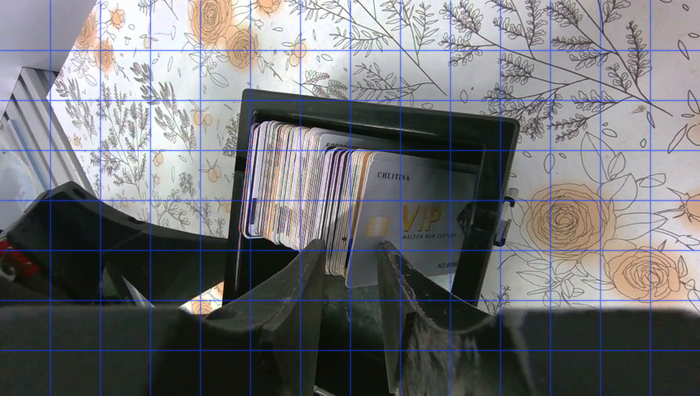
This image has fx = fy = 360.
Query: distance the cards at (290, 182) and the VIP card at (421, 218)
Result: 0.059 m
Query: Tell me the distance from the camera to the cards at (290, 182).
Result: 0.154 m
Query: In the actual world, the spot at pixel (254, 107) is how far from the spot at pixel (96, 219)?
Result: 0.118 m
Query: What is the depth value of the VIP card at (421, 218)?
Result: 0.155 m
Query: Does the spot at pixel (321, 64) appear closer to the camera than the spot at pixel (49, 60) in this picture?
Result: yep
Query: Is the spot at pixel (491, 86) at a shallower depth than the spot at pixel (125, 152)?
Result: yep
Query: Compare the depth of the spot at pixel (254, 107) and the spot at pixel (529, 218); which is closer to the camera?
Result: the spot at pixel (254, 107)
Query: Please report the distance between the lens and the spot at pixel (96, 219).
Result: 0.198 m
